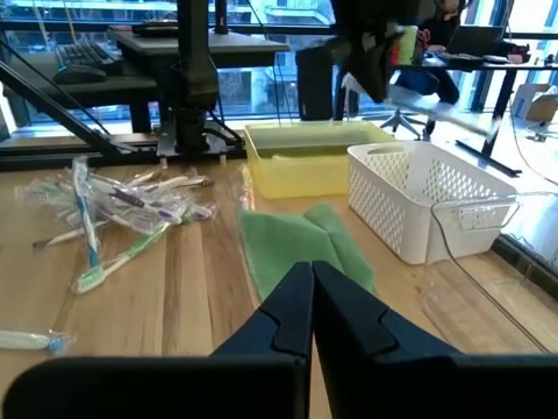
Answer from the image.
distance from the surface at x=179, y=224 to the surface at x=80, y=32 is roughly 3378 millimetres
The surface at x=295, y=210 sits 554 millimetres from the camera.
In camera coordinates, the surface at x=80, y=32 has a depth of 3128 millimetres.
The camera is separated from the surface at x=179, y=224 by 506 millimetres.
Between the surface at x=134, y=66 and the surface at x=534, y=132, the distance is 3921 millimetres.
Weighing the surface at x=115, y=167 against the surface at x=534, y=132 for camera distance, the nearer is the surface at x=115, y=167.
